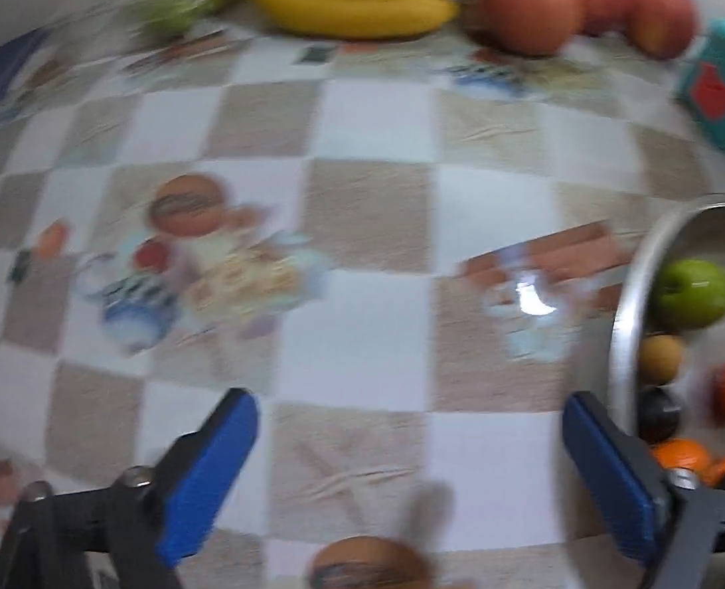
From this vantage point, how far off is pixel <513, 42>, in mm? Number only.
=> 223
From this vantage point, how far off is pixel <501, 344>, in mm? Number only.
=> 174
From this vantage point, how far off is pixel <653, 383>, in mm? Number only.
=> 150
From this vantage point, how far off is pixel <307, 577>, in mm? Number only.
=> 143
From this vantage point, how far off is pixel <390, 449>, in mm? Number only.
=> 162
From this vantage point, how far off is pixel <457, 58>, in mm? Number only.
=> 235
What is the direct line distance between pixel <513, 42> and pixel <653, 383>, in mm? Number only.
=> 228
